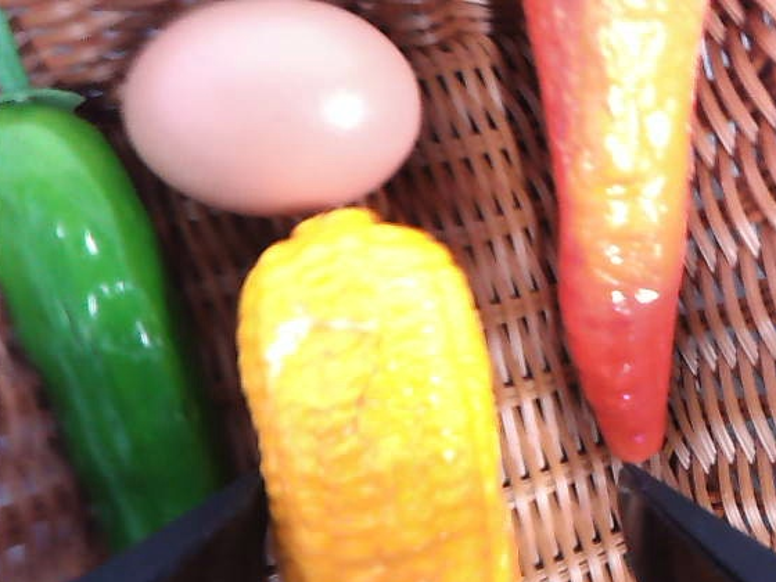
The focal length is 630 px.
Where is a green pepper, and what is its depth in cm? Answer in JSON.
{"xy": [89, 306], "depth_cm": 12.3}
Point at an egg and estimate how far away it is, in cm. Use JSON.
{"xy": [270, 104], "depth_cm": 12.4}
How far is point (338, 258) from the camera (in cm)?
11.1
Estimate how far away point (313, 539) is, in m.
0.108
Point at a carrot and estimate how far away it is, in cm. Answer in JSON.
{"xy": [615, 208], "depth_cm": 12.9}
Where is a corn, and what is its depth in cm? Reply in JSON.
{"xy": [373, 459], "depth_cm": 10.8}
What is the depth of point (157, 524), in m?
0.125
